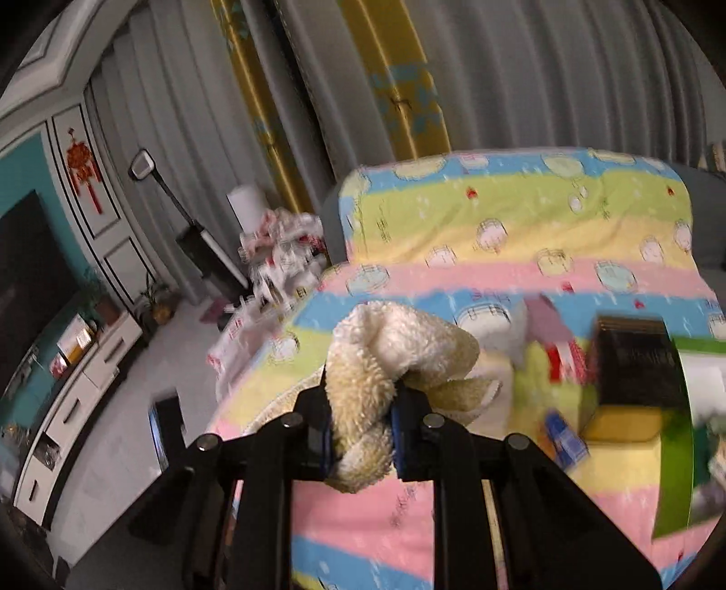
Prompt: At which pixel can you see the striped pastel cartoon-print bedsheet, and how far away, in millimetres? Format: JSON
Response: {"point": [521, 218], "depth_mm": 539}

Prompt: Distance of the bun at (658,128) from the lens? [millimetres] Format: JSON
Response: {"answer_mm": null}

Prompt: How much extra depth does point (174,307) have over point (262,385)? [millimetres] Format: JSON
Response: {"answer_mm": 1471}

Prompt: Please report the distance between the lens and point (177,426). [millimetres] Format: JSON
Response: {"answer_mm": 191}

